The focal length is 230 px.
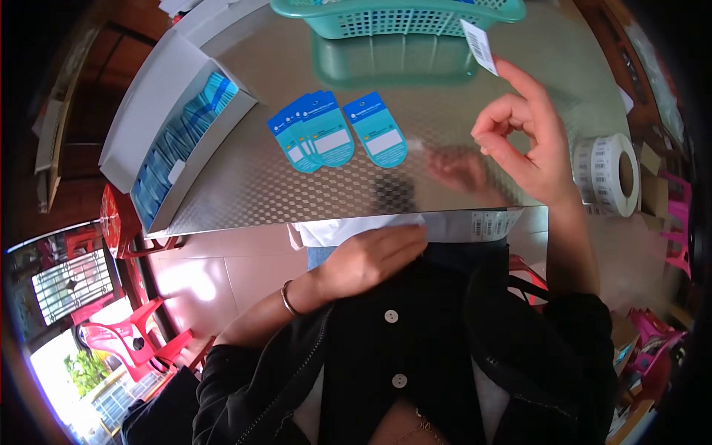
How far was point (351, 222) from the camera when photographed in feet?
1.190

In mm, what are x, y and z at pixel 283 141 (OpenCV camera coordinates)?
(-92, -112, 258)

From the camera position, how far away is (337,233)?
375 millimetres

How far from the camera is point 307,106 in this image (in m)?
0.243

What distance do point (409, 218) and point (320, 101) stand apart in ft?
0.672

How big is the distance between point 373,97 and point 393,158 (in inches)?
3.21

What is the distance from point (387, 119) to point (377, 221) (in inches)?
5.83

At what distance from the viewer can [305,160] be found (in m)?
0.261

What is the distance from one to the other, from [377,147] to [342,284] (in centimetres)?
16.6

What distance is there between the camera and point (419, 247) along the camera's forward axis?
262 mm

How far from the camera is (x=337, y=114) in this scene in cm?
24.6

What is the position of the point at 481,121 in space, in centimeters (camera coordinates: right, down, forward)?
(9.7, -8.6, 14.4)

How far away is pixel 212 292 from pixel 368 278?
1.124 meters

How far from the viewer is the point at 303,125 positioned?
0.249 metres

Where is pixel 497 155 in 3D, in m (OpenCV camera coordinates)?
(0.104, -0.056, 0.139)

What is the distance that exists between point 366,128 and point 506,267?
357 millimetres

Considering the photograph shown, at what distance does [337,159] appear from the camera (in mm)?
259

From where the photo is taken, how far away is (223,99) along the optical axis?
0.231 metres
